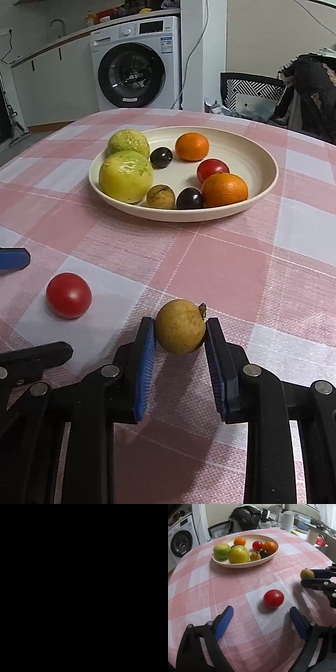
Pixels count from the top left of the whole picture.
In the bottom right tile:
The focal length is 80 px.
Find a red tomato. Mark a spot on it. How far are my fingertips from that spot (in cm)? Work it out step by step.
Where the fingertips would meet: at (261, 606), depth ≈ 13.1 cm
Red tomato: at (273, 598), depth ≈ 11.8 cm
Ahead = object depth - fingertip depth = 11.8 - 13.1 = -1.3 cm
Right of the fingertips ≈ 1.9 cm
Down from the fingertips ≈ -1.5 cm
Total distance = √(ahead² + right² + down²) = √((-1.3)² + 1.9² + (-1.5)²) = 2.7 cm
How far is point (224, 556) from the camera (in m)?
0.199
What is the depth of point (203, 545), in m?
0.341
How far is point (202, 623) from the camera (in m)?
0.109
